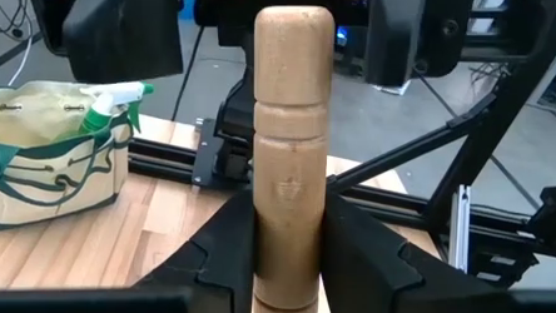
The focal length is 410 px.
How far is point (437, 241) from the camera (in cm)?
68.8
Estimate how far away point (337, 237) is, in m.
0.082
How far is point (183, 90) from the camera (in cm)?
291.8
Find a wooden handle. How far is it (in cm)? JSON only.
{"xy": [294, 30], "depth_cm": 8.2}
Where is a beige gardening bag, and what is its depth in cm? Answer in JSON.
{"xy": [39, 172], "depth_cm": 43.1}
